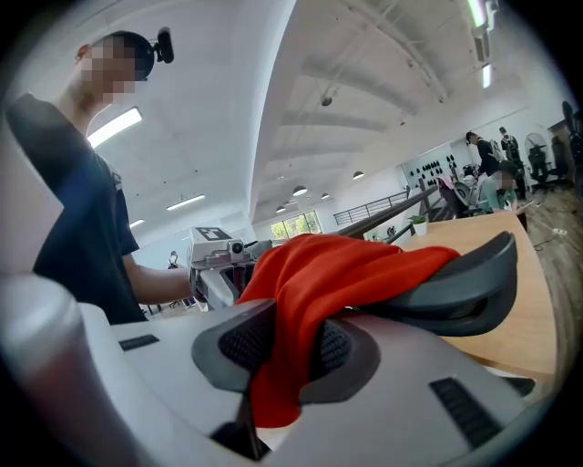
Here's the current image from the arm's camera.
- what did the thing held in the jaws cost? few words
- can't tell from a photo
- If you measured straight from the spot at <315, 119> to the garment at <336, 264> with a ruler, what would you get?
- 441 centimeters
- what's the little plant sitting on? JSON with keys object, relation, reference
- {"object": "potted plant", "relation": "on", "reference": "wooden table"}
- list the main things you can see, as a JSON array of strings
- ["red cloth", "gripper jaws", "wooden table", "small potted plant", "person in dark t-shirt", "people in background", "ceiling lights", "railing", "window", "fan"]
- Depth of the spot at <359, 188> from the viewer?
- 635 centimeters
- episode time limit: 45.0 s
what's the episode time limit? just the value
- 45.0 s
